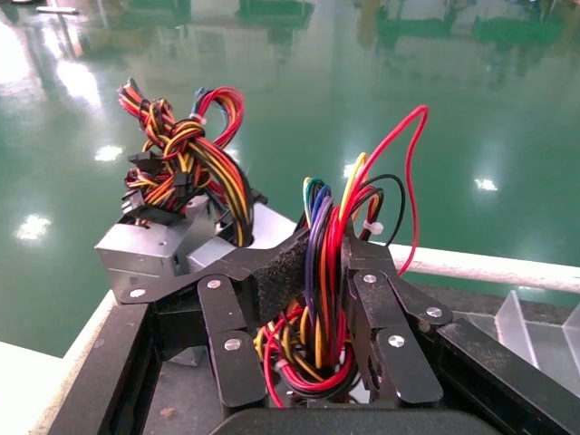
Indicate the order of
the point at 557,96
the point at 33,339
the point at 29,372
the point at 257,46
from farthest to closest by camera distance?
1. the point at 257,46
2. the point at 557,96
3. the point at 33,339
4. the point at 29,372

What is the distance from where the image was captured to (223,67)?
2.900 metres

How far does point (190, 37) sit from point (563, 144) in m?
2.869

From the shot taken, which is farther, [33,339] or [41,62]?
[41,62]

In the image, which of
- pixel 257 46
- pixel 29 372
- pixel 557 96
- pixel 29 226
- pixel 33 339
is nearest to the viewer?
pixel 29 372

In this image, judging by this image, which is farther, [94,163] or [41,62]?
[41,62]

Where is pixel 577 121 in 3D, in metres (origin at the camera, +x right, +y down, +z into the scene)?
(1.659, -0.551, 2.211)

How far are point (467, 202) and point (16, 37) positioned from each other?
148.60 inches

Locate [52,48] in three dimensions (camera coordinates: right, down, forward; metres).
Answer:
(-1.899, -1.351, 3.211)

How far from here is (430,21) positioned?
3468 mm

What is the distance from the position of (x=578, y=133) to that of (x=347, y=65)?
1.529 m

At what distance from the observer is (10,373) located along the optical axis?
55.9 centimetres

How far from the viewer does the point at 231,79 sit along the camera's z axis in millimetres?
2748

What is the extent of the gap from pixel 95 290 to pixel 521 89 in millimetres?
2693

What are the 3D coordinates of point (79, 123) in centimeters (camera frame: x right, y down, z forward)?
(-122.7, -54.7, 233.9)

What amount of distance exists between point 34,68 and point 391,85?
2559 mm

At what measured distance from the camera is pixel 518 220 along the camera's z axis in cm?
167.4

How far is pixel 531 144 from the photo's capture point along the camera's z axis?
2074mm

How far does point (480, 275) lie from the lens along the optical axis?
14.91 inches

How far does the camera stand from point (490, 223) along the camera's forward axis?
166.9cm

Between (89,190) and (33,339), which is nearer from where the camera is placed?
(33,339)

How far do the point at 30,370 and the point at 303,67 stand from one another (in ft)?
8.812

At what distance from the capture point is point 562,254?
152.9 centimetres
